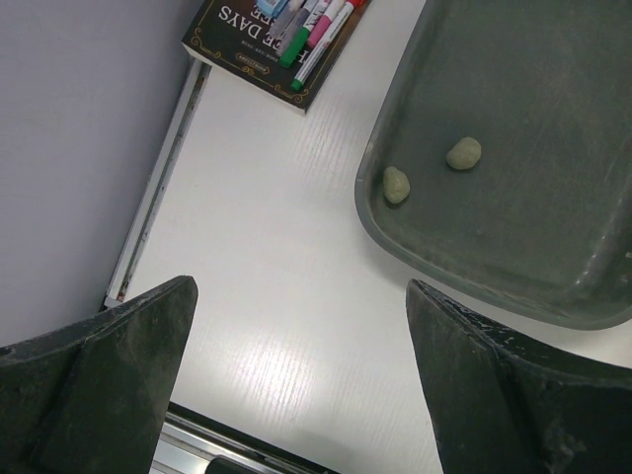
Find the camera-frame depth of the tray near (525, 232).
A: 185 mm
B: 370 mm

B

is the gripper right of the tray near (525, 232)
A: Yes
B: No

B

